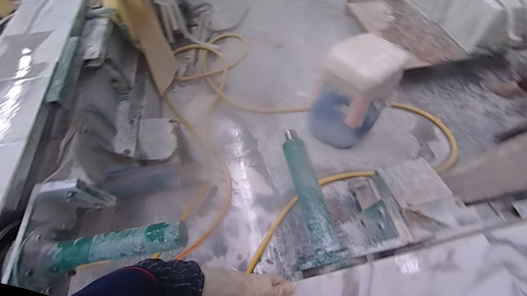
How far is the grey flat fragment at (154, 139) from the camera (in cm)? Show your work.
Edges: (137, 139), (177, 139)
Physical size ≈ 21.6 cm
Apparent size = 177 - 137 = 40 px
Focal length ≈ 230 px
Depth = focal length * physical size / apparent size = 230 * 21.6 / 40 = 124.2 cm
